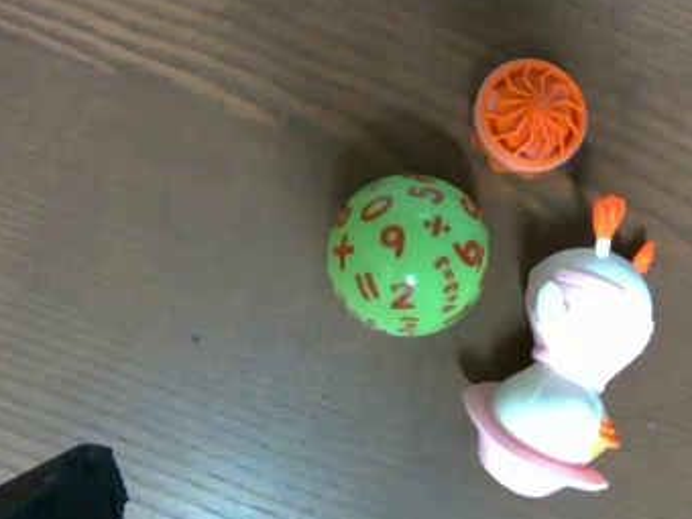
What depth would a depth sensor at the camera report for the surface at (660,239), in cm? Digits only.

30.8

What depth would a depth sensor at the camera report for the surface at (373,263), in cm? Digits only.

24.4

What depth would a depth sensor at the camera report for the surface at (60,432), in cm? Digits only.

29.7

